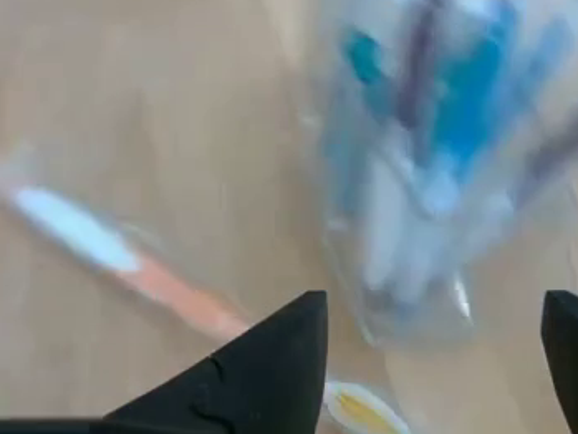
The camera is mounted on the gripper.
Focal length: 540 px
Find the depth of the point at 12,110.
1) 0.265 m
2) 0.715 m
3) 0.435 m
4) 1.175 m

1

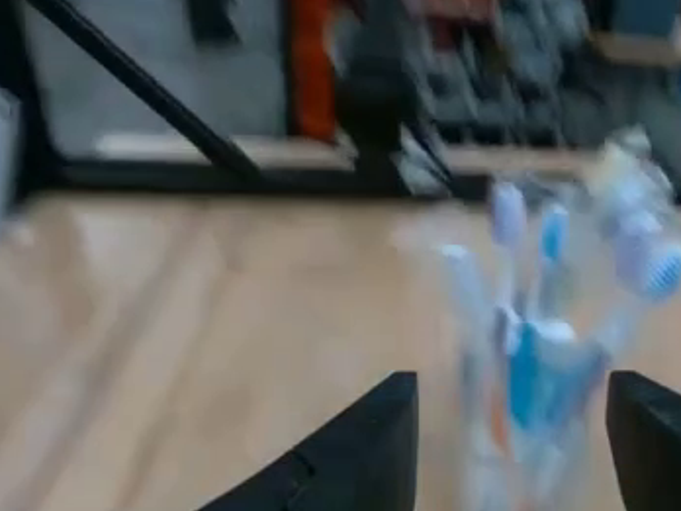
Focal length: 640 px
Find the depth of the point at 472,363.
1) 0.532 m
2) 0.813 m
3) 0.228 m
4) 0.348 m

4

